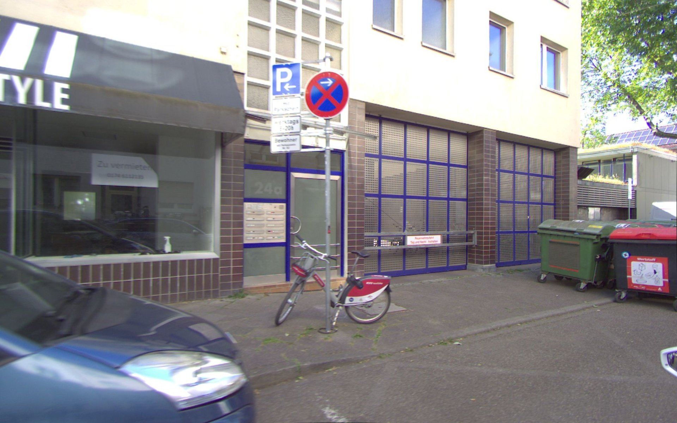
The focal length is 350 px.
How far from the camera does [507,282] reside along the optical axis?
7.77 m

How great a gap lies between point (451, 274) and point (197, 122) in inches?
258

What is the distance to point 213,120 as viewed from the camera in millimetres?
4469

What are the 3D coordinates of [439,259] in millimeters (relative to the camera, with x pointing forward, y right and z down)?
(9200, 2610, 1162)

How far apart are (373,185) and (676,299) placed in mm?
5858

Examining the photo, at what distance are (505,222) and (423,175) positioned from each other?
11.4 ft

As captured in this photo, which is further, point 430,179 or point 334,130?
point 430,179

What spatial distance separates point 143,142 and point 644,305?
1171 centimetres

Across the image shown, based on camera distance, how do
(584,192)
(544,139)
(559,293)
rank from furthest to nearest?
(584,192) → (544,139) → (559,293)

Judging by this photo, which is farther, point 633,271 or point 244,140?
point 633,271

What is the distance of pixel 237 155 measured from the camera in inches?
230

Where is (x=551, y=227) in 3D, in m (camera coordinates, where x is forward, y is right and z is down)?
(7.92, 4.80, 0.30)

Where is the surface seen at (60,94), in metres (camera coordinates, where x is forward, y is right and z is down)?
(3.71, -3.00, -1.22)

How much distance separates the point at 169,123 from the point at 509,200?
9.55 meters

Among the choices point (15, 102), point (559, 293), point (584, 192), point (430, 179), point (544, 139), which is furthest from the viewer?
point (584, 192)

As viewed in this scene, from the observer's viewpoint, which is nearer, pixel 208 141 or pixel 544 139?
pixel 208 141

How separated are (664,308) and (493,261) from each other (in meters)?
4.25

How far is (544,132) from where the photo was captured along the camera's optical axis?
10.7 meters

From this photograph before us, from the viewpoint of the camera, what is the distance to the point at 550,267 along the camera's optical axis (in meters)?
7.97

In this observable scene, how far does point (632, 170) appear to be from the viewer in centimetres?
2817

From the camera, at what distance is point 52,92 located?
3679 mm

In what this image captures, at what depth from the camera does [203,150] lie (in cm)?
707

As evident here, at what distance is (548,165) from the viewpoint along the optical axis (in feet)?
38.6
